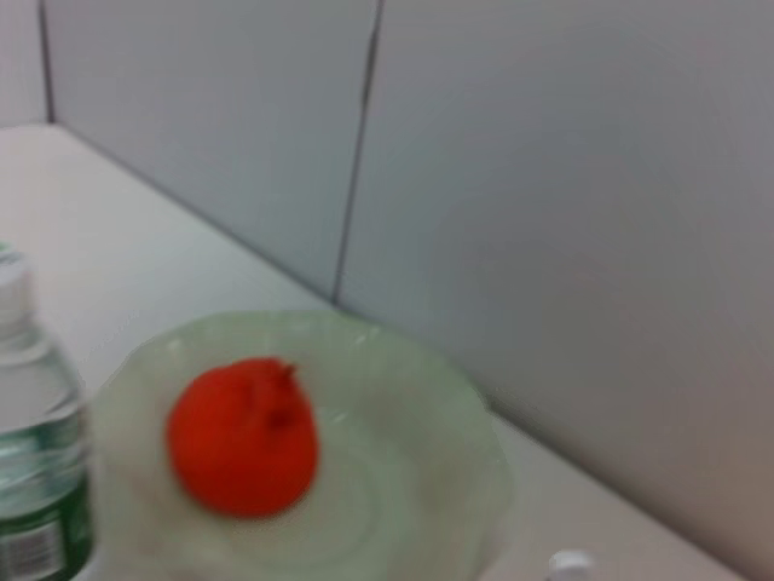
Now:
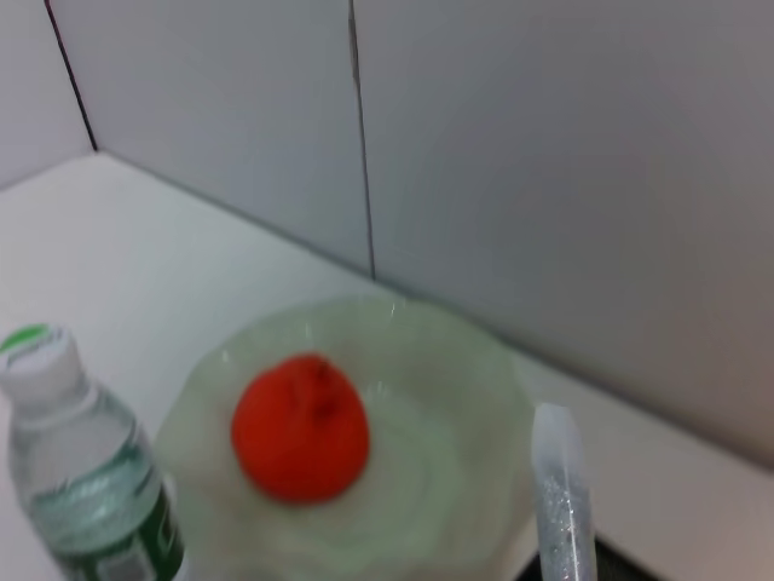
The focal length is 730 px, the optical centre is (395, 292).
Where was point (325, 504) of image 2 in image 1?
[257, 526]
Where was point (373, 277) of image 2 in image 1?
[333, 301]
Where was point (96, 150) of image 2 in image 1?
[51, 122]
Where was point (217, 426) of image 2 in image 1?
[151, 419]
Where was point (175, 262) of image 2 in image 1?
[123, 246]
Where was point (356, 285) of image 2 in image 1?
[315, 304]
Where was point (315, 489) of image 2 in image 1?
[250, 506]
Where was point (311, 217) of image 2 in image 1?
[280, 227]
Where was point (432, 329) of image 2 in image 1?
[399, 358]
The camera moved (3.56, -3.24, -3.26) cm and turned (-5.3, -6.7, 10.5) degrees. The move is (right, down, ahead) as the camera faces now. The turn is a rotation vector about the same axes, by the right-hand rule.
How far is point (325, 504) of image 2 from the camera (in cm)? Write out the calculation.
Match in image 1: (257, 526)
Lens distortion: small
Corrected for the turn = (257, 526) rotated by (5.3, 6.7, -10.5) degrees = (383, 464)
Disparity in x = 383 - 325 = 58 px
Pixels from centre = 383 - 395 = -12 px
Depth = (focal length * move right - pixels from centre * move ahead) / disparity = (730 * 3.56 - (-12) * (-3.26)) / 58 = (2598.8 - 39.12) / 58 = 2559.68 / 58 = 44.1 cm
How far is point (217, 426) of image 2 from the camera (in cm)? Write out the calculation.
Match in image 1: (151, 419)
Lens distortion: small
Corrected for the turn = (151, 419) rotated by (5.3, 6.7, -10.5) degrees = (265, 381)
Disparity in x = 265 - 217 = 48 px
Pixels from centre = 265 - 395 = -130 px
Depth = (focal length * move right - pixels from centre * move ahead) / disparity = (730 * 3.56 - (-130) * (-3.26)) / 48 = (2598.8 - 423.8) / 48 = 2175 / 48 = 45.3 cm
